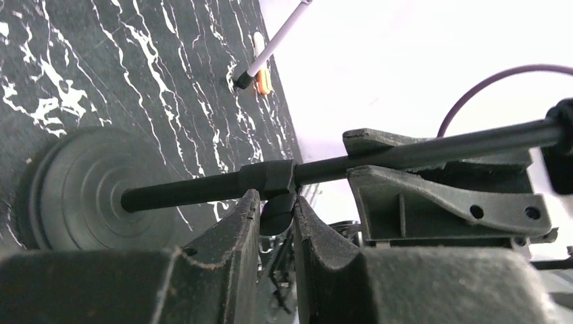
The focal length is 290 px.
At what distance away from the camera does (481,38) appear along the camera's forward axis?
56.4cm

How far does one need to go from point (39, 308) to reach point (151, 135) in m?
0.257

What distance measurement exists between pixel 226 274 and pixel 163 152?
25.2 cm

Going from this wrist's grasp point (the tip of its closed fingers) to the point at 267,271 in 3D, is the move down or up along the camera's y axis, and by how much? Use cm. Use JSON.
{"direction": "down", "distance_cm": 14.4}

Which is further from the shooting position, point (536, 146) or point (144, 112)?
point (144, 112)

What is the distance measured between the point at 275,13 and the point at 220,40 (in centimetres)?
29.3

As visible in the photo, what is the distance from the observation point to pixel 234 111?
42.5 cm

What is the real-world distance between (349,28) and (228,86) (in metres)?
0.353

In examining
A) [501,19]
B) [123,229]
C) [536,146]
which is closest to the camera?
[536,146]

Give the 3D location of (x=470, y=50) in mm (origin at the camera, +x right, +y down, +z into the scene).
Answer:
(378, -227, 576)

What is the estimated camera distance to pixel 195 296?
4.0 centimetres

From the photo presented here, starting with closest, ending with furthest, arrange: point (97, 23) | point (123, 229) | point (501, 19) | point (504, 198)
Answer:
1. point (504, 198)
2. point (123, 229)
3. point (97, 23)
4. point (501, 19)

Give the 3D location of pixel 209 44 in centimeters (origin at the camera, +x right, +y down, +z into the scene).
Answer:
(-9.6, -16.0, 38.9)

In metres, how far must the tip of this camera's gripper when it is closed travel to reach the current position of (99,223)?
0.119

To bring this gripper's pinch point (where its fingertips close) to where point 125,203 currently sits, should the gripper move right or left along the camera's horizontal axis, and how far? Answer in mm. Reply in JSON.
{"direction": "left", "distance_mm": 103}

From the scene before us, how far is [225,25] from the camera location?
442mm

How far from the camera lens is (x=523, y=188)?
0.175 m

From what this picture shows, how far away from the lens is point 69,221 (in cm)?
16.8

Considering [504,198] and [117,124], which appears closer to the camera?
[504,198]

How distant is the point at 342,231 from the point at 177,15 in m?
0.380

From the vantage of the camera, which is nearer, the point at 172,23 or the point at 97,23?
the point at 97,23

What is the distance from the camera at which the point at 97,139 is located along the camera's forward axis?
19.5 cm

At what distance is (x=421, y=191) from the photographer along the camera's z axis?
0.145 meters

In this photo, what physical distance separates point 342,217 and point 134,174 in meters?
0.665

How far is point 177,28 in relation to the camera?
328 millimetres

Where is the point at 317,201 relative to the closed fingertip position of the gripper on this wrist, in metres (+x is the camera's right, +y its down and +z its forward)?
(0.097, 0.078, 0.618)

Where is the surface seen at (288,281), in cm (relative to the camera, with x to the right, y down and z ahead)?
(1.1, 19.1, 47.5)
